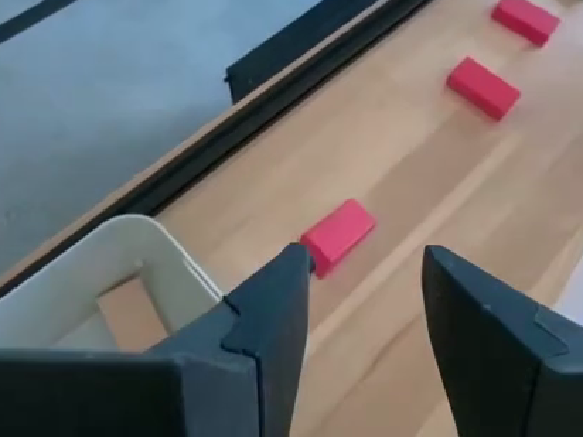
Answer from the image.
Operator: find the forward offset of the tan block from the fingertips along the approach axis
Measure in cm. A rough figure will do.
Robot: 16 centimetres
